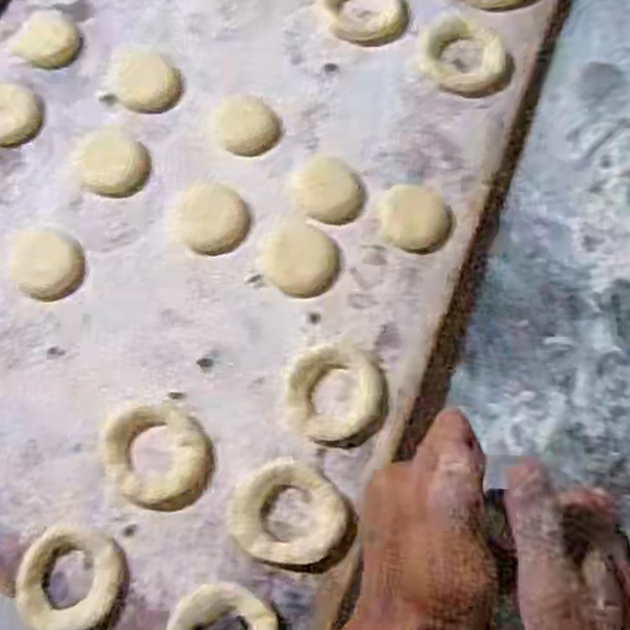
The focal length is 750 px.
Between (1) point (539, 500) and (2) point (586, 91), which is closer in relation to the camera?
(1) point (539, 500)

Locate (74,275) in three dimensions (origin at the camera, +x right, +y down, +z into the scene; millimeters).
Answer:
(-174, -29, 534)

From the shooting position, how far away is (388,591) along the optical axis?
0.383 m

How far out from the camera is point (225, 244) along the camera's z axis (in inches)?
21.44

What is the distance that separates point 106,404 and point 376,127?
28.3 centimetres

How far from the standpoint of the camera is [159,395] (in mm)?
512

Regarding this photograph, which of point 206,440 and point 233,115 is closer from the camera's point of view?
point 206,440

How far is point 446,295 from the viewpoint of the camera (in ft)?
1.775

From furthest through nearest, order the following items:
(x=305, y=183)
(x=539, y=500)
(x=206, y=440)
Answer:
1. (x=305, y=183)
2. (x=206, y=440)
3. (x=539, y=500)

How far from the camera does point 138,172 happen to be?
556mm

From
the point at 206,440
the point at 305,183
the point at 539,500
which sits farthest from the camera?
the point at 305,183

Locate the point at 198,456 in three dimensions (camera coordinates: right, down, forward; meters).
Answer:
(-0.077, 0.090, 0.502)

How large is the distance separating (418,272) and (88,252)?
0.238 meters

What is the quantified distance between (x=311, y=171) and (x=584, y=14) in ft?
0.895

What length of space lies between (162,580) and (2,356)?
7.19 inches

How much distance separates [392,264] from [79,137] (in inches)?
10.17

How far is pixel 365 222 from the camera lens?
0.548 metres

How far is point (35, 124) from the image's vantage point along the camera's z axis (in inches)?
22.30

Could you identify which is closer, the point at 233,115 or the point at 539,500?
the point at 539,500

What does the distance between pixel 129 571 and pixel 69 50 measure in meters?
0.395

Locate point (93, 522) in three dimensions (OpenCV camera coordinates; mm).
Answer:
(-141, 129, 490)

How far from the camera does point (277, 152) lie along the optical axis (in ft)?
1.842

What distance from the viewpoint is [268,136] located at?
22.25 inches
